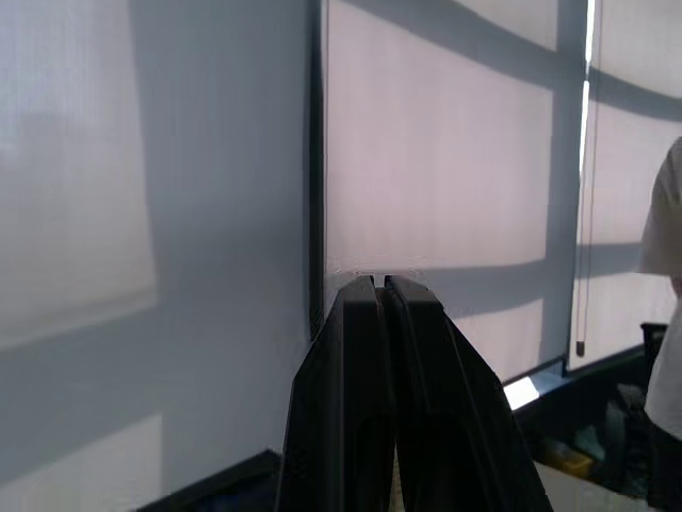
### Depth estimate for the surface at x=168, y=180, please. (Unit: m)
Approx. 0.620 metres.

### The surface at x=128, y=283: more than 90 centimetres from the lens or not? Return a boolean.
False

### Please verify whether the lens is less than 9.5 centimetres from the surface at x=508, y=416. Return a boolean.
True

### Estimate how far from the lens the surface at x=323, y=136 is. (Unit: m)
Approx. 0.774 metres.

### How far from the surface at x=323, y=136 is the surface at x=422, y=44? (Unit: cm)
Approx. 31.7 centimetres.

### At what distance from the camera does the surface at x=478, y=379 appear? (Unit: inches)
Approx. 2.6 inches.

